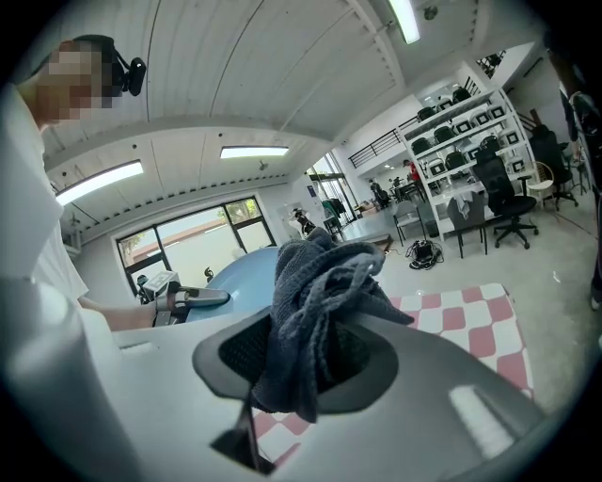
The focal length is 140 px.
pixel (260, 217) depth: 4045 millimetres
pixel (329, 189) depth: 6310 millimetres
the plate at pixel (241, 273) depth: 289 millimetres
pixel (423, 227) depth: 2216 millimetres
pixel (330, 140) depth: 2932 millimetres
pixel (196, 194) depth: 2843 millimetres
